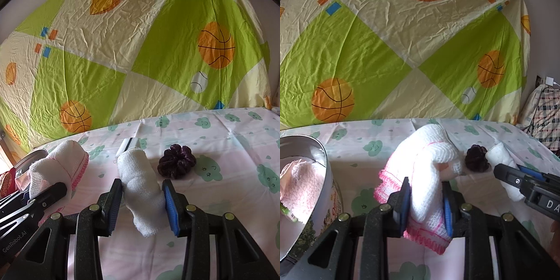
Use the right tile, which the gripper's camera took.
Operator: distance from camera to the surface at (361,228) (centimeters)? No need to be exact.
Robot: ~6 centimeters.
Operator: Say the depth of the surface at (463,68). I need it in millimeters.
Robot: ~413 millimeters.
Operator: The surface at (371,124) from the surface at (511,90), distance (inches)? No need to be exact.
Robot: ~22 inches.
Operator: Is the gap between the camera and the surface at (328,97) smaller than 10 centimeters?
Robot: No.
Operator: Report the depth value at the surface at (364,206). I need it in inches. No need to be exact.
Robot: ~6 inches.
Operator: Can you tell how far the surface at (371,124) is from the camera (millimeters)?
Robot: ~404 millimeters.
